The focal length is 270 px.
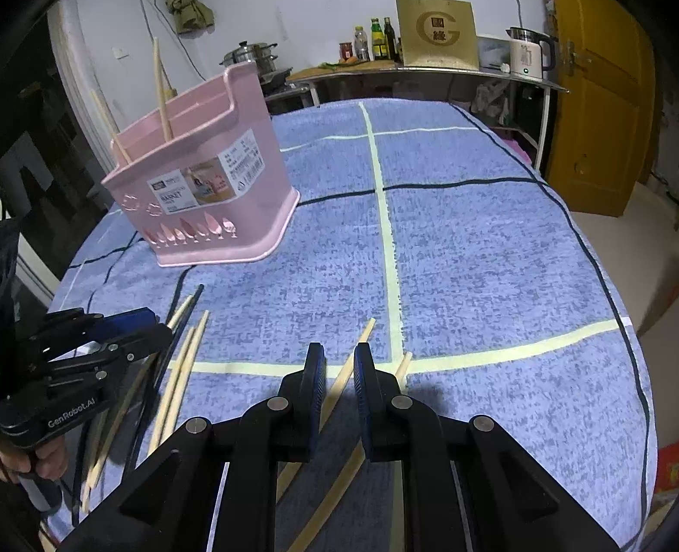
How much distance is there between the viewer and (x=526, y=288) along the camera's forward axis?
132mm

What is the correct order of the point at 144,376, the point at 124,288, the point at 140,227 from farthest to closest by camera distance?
the point at 124,288 → the point at 140,227 → the point at 144,376

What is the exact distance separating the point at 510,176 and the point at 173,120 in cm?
29.9

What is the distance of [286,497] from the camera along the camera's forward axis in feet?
0.297

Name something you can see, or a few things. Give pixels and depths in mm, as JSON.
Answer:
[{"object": "chopstick", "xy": [342, 379], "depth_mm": 126}]

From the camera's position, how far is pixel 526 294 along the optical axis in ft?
0.426

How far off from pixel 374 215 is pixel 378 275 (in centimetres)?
6.0

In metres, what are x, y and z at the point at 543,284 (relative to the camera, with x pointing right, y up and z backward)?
(0.127, -0.004, -0.130)

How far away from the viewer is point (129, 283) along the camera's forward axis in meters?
0.219

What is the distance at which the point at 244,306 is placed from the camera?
0.550 ft

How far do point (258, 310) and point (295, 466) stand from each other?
0.097 metres

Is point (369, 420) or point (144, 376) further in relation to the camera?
point (144, 376)

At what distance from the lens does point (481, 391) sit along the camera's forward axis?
0.348ft

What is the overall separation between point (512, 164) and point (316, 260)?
0.228 m

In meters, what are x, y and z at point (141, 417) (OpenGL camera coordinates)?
(-0.136, -0.096, -0.125)

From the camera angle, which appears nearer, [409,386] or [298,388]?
[298,388]

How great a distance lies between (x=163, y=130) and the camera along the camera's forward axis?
6.12 inches

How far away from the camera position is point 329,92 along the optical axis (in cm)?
105.3
